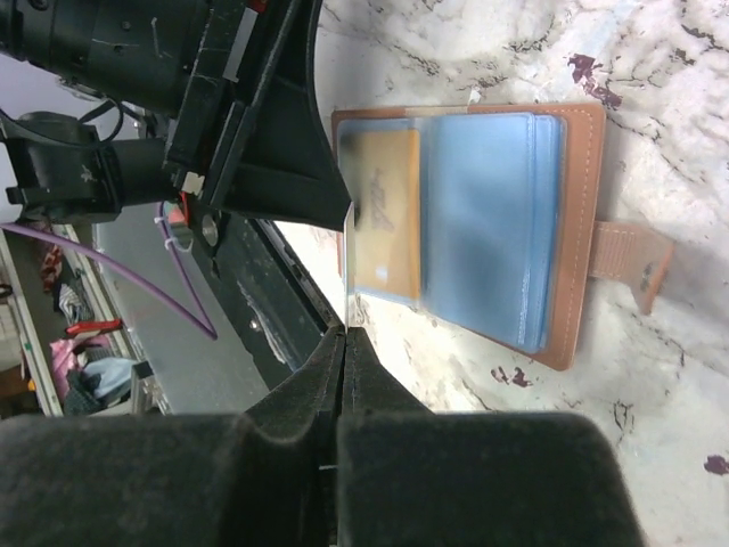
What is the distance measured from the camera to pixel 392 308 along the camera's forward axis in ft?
0.894

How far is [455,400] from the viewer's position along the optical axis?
253 mm

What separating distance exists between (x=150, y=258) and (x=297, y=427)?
0.613 metres

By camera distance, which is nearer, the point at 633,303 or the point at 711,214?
the point at 711,214

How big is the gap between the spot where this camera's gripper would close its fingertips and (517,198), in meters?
0.083

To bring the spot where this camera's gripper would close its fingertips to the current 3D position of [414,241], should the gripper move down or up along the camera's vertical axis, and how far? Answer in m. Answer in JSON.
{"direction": "up", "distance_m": 0.038}

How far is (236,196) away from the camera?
8.12 inches

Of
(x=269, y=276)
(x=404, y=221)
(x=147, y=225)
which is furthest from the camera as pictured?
(x=147, y=225)

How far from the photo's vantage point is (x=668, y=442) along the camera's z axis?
172mm

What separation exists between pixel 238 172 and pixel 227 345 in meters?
0.329

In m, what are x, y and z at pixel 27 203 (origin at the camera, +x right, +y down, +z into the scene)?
(-0.260, -0.056, 0.337)

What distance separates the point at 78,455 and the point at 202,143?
0.174 meters

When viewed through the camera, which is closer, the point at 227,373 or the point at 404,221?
the point at 404,221

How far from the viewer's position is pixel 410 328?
10.45 inches

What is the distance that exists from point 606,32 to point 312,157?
128 millimetres

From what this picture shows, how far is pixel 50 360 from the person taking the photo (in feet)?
6.235

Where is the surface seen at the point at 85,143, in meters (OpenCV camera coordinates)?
(-0.237, -0.112, 0.371)

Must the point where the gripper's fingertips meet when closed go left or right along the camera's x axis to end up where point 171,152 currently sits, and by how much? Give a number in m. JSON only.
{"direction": "left", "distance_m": 0.074}

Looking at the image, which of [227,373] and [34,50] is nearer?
[34,50]

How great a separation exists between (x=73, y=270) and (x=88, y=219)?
2233 mm

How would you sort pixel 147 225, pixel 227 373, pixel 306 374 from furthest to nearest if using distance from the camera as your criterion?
pixel 147 225 > pixel 227 373 > pixel 306 374

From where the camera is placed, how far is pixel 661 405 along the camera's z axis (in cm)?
17.0

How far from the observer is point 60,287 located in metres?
2.265

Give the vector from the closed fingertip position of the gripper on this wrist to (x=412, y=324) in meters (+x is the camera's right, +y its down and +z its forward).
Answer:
(0.032, 0.008, 0.114)

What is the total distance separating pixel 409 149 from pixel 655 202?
0.107 metres

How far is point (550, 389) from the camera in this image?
0.672 feet

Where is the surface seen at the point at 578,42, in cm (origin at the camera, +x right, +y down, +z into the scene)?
(7.6, -8.5, 16.0)
